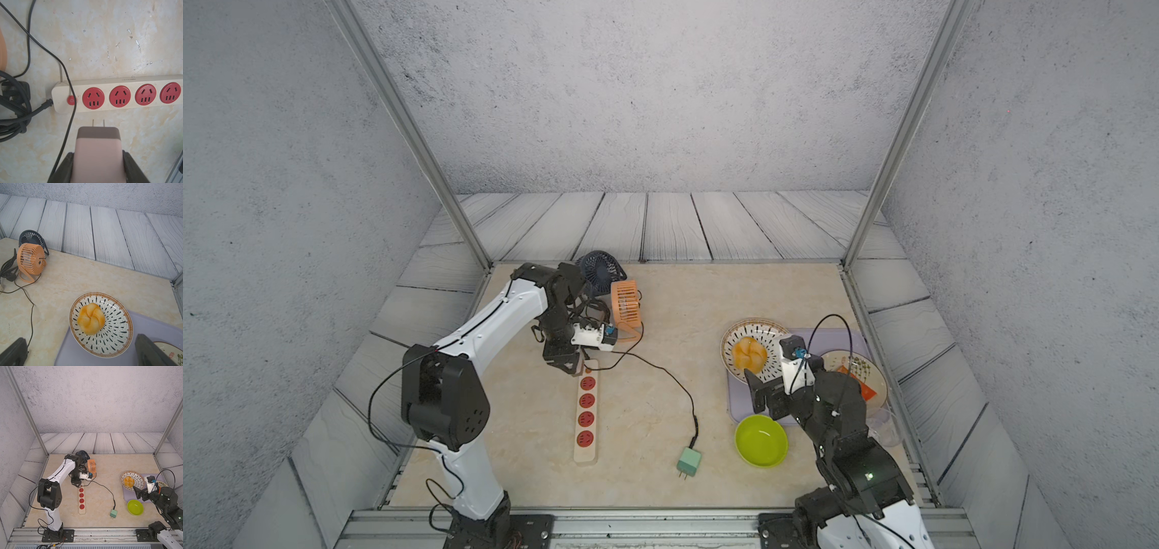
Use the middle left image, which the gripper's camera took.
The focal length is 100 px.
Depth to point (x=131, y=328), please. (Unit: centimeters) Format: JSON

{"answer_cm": 32.6}

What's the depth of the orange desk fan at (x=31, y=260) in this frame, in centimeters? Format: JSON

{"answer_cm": 38.6}

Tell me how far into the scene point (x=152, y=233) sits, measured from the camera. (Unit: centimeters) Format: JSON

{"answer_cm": 51.8}

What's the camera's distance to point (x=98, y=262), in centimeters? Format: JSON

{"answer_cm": 59.5}

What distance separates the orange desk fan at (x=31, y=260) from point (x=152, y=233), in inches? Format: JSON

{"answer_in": 21.1}

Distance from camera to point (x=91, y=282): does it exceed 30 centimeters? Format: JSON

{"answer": true}

